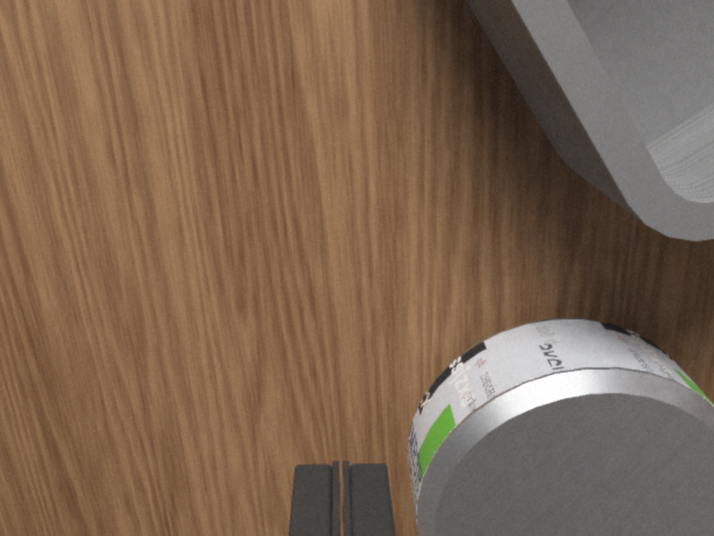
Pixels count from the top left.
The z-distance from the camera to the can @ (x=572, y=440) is 16 centimetres.
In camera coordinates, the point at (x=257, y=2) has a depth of 16 centimetres.
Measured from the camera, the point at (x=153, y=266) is 18 centimetres away.
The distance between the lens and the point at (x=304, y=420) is 20 centimetres.
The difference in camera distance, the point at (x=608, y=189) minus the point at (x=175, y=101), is -3 centimetres.
